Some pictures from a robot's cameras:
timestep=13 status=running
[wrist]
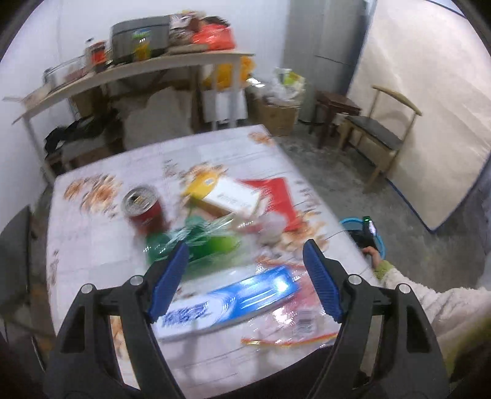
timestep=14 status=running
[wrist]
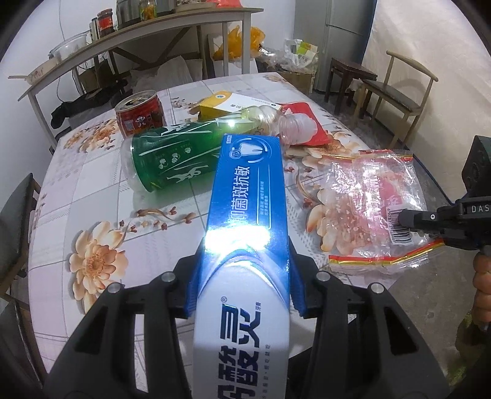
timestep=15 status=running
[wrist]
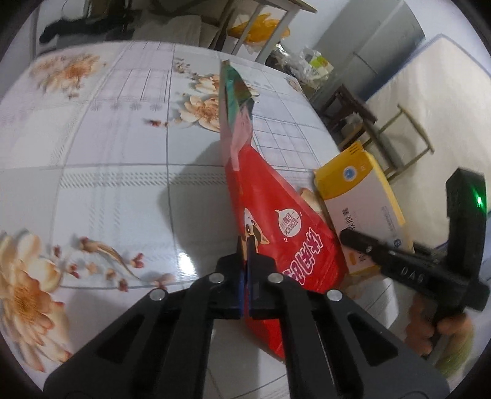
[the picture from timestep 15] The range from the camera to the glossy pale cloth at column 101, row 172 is 0.118 metres.
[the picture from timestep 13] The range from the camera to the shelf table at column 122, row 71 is 0.474 metres.
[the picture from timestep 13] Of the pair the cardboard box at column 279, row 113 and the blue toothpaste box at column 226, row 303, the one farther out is the cardboard box.
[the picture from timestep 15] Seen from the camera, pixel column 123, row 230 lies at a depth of 0.108 metres.
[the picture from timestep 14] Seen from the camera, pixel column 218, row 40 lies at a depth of 1.404 metres.
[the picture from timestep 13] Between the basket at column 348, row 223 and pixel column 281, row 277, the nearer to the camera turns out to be pixel column 281, row 277.
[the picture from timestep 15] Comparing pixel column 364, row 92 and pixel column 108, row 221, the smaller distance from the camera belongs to pixel column 108, row 221.
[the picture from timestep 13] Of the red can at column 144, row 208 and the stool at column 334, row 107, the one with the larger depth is the stool.
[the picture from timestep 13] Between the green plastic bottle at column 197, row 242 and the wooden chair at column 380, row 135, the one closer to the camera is the green plastic bottle.
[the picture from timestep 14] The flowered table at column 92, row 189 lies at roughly 0.212 metres from the camera.
